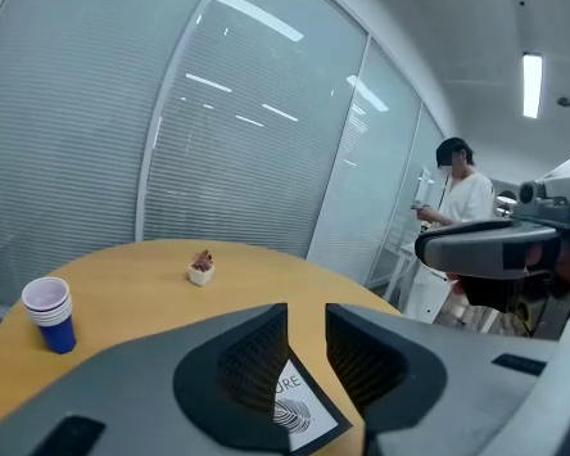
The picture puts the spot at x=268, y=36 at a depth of seven hundred eighty-two millimetres.
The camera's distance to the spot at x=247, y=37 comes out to seven hundred forty millimetres.
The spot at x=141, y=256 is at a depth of five hundred thirty-seven millimetres.
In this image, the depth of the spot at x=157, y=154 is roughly seven hundred ninety-one millimetres.
